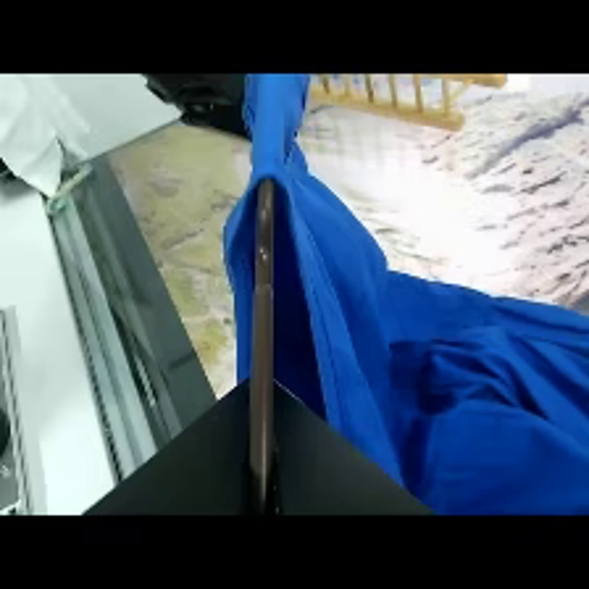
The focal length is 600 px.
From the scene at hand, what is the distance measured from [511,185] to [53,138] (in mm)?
739

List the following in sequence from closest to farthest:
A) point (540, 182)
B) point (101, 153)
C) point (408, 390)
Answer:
point (408, 390), point (540, 182), point (101, 153)

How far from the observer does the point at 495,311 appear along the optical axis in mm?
593

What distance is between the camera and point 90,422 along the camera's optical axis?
0.647m

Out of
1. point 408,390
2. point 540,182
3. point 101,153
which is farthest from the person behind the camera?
point 101,153

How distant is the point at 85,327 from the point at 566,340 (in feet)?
1.796

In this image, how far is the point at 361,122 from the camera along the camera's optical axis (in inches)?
37.42

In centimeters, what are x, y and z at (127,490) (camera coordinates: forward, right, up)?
(14.4, -3.1, -3.9)

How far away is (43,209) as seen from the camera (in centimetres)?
100.9

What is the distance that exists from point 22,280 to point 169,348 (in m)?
0.308

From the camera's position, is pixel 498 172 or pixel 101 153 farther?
pixel 101 153

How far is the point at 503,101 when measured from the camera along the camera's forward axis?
34.35 inches

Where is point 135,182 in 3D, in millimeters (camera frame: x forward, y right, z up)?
(1021, -204, 244)

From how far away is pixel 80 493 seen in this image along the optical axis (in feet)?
1.923

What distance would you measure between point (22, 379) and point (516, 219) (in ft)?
2.013

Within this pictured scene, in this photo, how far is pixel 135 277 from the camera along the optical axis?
2.703 feet

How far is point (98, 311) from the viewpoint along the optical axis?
788 millimetres

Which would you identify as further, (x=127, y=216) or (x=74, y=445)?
(x=127, y=216)

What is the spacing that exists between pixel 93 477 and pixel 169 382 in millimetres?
130

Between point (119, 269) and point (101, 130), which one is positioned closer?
point (119, 269)

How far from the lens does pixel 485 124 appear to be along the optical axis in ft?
2.778

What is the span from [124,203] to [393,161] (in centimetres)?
42.4

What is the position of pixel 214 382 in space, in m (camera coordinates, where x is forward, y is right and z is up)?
(0.652, -0.045, -0.060)
